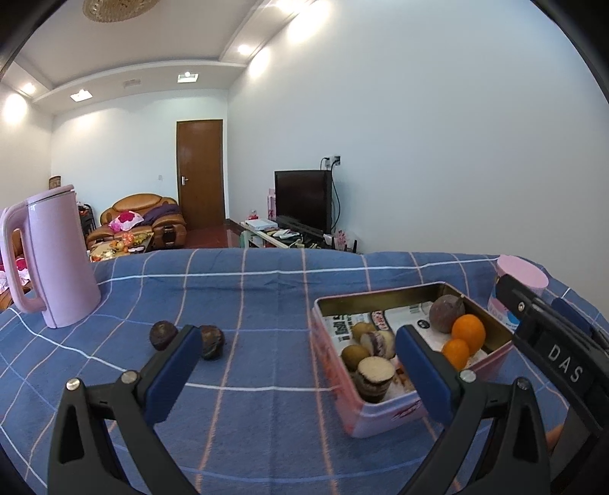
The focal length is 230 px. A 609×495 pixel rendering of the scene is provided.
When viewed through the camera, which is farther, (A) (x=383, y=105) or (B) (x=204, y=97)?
(B) (x=204, y=97)

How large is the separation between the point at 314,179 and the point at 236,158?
94.93 inches

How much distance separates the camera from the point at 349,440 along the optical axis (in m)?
0.137

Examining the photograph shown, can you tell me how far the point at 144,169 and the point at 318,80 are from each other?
3298 millimetres

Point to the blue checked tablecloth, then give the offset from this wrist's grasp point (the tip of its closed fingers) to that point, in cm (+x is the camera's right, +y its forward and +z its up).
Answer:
[266,289], offset (-4.3, 18.5, -0.4)

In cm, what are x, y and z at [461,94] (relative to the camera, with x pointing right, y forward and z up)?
(77.3, 67.8, 78.7)

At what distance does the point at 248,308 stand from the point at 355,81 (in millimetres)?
1641

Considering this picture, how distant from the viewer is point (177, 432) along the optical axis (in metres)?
0.132

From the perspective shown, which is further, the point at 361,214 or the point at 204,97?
the point at 204,97

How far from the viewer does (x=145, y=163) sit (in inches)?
124.72

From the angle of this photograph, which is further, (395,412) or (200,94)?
(200,94)

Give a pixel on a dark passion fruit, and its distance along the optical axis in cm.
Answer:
(446, 309), 23.6 cm

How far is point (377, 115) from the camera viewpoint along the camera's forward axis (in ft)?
3.812

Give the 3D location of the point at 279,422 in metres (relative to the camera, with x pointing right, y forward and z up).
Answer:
(-0.015, 0.155, -0.131)

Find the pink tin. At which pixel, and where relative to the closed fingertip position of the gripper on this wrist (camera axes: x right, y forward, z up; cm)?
(385, 412), offset (5.8, -0.8, -6.7)

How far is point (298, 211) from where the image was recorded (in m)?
1.845

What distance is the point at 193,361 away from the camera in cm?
8.9

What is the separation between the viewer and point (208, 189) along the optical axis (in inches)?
156.28

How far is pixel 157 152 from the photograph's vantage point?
322.4cm

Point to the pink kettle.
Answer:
(53, 262)

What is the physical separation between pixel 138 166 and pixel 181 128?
1037mm
